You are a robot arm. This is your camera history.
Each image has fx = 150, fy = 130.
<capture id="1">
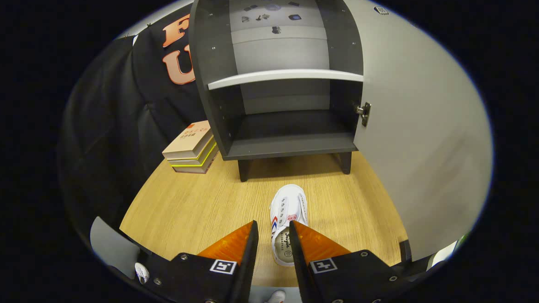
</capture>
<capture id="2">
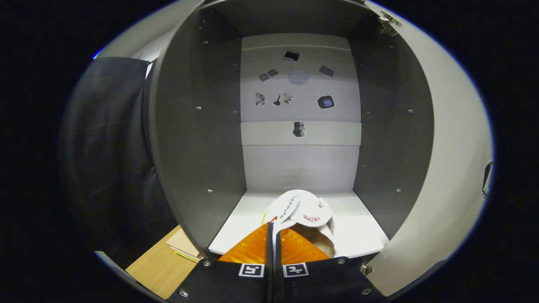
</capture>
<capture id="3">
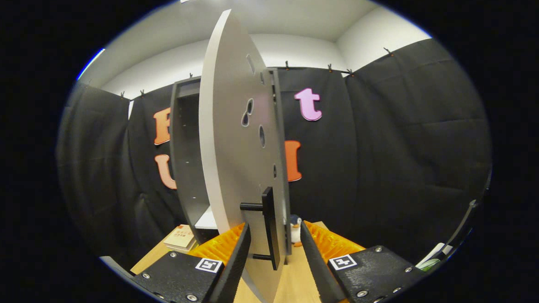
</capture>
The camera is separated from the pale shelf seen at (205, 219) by 19.6 inches.
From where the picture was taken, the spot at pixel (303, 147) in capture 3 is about 39.3 inches away.
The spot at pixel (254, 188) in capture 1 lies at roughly 14.6 inches from the camera.
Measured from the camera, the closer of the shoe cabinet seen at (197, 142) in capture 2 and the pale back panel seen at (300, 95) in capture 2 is the shoe cabinet.
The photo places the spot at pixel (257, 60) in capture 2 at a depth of 14.7 inches.
